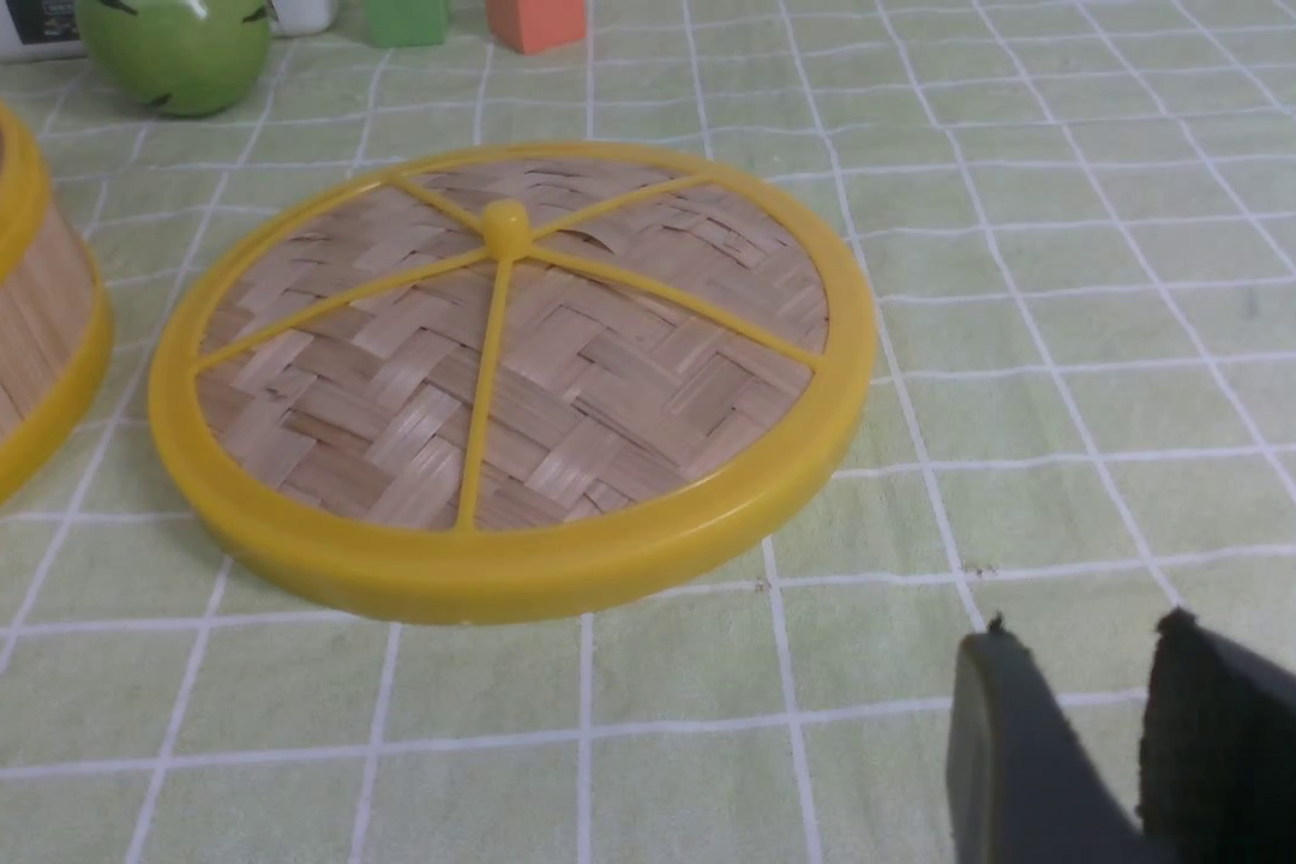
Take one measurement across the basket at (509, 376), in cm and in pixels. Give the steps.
Real size ≈ 21.2 cm
Edge pixels: (150, 418), (874, 349)
Size in pixels = √((874 − 150)² + (418 − 349)²) = 727 px
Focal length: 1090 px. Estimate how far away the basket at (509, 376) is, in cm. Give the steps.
Distance = focal length × real size / size in pixels = 1090 × 21.2 / 727 = 31.8 cm
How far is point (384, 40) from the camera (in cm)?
53.5
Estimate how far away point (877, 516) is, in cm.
29.7
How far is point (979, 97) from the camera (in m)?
0.474
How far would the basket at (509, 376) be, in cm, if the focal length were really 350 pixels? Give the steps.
Distance = focal length × real size / size in pixels = 350 × 21.2 / 727 = 10.2 cm
